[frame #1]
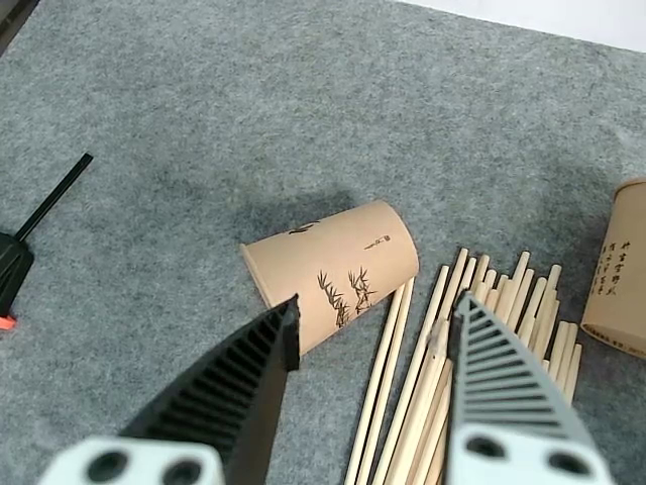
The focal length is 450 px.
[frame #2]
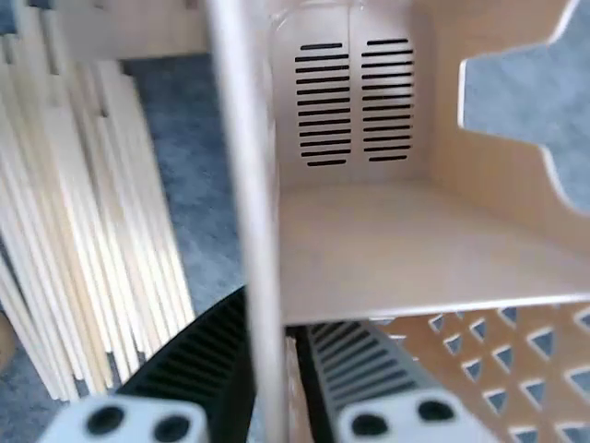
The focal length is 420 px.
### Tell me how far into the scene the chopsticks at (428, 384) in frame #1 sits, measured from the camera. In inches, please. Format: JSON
{"answer_in": 10.6}

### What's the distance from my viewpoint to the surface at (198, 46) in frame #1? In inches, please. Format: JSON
{"answer_in": 14.9}

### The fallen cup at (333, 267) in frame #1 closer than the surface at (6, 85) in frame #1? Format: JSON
{"answer": true}

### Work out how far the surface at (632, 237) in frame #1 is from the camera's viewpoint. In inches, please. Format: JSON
{"answer_in": 9.7}

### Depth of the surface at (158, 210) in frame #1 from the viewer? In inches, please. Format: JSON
{"answer_in": 13.0}

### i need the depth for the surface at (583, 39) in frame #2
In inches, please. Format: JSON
{"answer_in": 7.3}

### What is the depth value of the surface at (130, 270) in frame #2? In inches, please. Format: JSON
{"answer_in": 8.8}

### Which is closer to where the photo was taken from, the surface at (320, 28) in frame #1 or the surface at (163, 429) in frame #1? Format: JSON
{"answer": "surface at (163, 429) in frame #1"}

